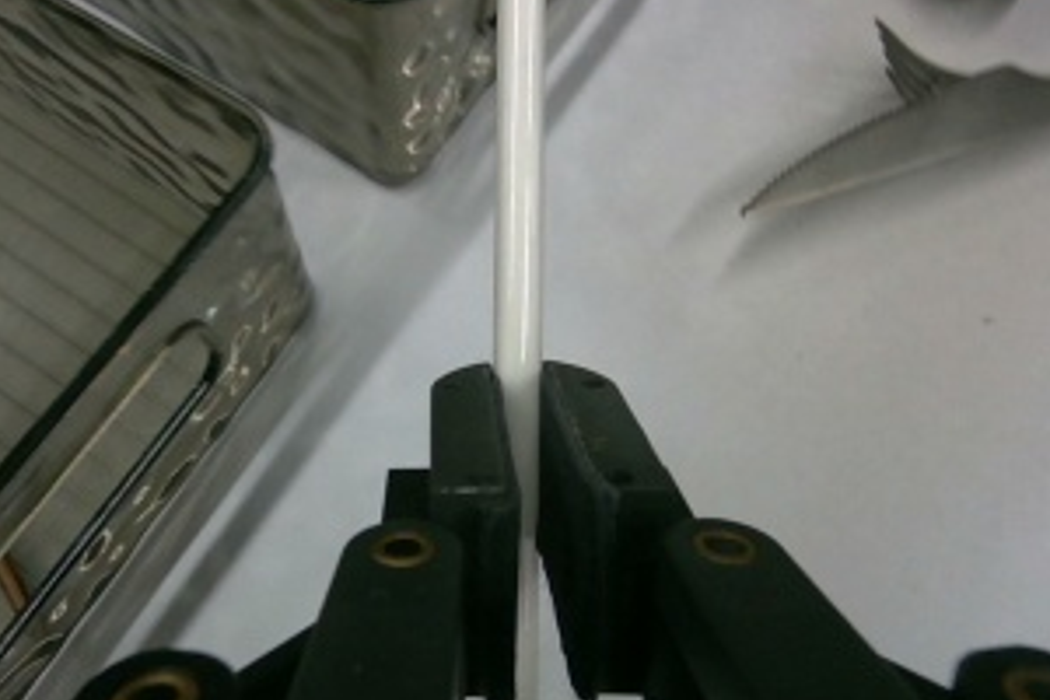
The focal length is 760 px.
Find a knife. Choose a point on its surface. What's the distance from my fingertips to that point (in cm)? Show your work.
Where the fingertips would meet: pixel (519, 425), depth ~ 11.4 cm
Knife: pixel (1002, 103), depth ~ 21.1 cm
Ahead = object depth - fingertip depth = 21.1 - 11.4 = 9.7 cm
Right of the fingertips ~ 14.4 cm
Down from the fingertips ~ -8.4 cm
Distance = sqrt(ahead**2 + right**2 + down**2) = sqrt(9.7**2 + 14.4**2 + (-8.4)**2) = 19.3 cm
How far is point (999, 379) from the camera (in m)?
0.208
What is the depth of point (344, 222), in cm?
21.4
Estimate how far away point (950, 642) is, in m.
0.190
